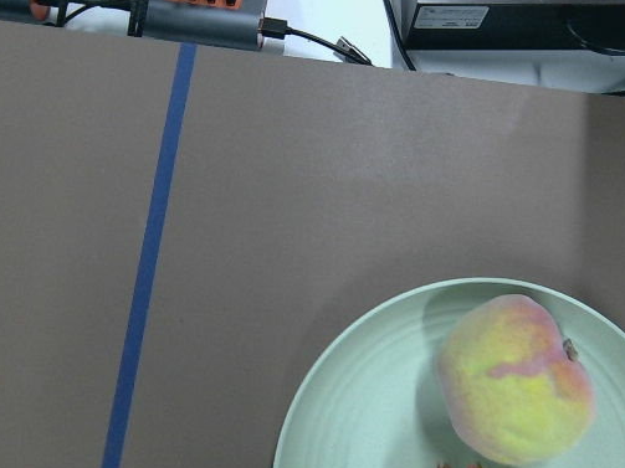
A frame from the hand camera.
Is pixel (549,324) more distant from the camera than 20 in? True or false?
false
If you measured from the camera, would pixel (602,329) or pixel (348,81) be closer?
pixel (602,329)
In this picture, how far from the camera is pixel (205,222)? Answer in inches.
13.7
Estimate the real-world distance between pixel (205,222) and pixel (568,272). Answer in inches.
8.7
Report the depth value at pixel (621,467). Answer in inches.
12.3
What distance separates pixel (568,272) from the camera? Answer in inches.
13.4
